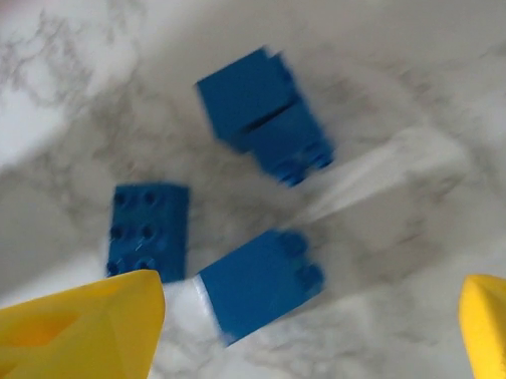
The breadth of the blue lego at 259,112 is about 1.6 in.
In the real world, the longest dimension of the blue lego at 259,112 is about 2.5 in.
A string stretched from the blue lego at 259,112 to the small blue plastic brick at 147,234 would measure 3.1 in.
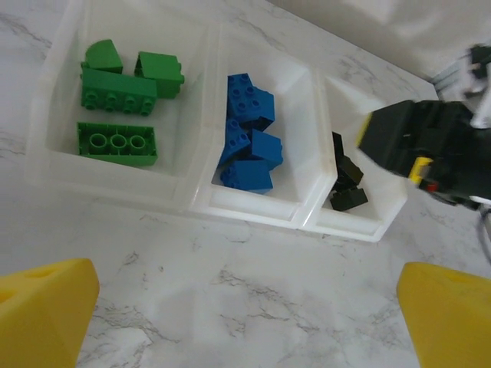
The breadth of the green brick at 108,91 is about 1.3 in.
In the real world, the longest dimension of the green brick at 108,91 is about 2.4 in.
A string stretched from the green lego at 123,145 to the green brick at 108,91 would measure 1.9 in.
